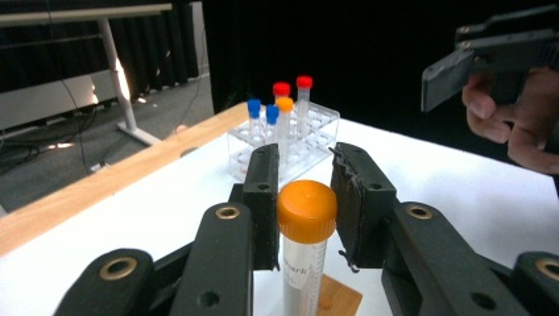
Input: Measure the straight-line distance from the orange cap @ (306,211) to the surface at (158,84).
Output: 8.3 feet.
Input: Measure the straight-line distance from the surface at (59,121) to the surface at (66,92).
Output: 1.9 feet.
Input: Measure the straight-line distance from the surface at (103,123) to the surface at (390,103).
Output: 5.8 feet.
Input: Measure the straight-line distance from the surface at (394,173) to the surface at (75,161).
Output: 5.4 feet.
